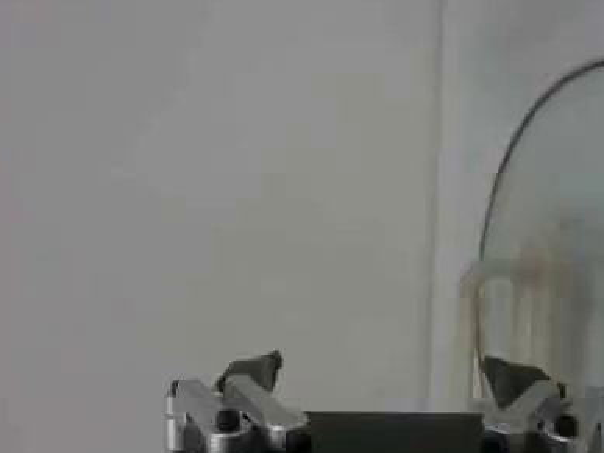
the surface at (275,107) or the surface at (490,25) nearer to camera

the surface at (490,25)

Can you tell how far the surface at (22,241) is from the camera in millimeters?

540 mm

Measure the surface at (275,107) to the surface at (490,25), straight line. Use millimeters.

229 mm

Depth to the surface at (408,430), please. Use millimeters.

130 mm

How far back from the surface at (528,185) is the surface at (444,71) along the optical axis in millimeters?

179 mm

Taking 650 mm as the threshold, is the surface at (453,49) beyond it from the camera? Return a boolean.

false

